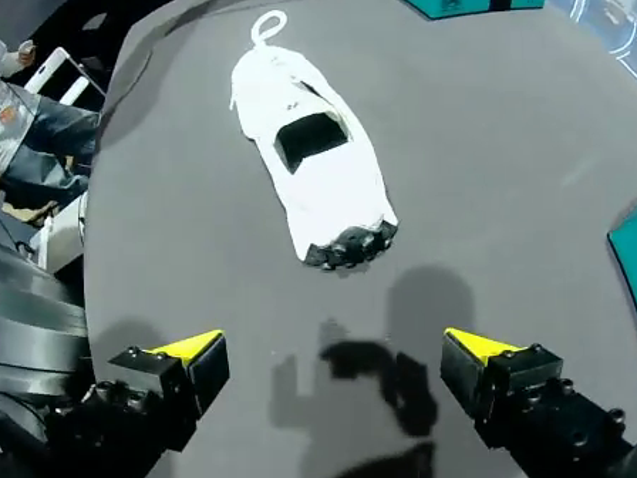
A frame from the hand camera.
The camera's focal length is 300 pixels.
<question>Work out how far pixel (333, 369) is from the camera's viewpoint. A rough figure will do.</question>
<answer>24 centimeters</answer>
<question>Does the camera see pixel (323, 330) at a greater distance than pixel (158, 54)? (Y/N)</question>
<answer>N</answer>
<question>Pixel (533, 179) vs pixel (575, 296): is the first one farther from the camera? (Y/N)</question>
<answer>Y</answer>
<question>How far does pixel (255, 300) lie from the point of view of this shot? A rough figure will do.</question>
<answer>27 centimeters</answer>
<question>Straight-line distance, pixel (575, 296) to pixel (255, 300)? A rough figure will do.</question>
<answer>31 centimeters</answer>
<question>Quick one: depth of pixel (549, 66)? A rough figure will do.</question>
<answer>29 centimeters</answer>
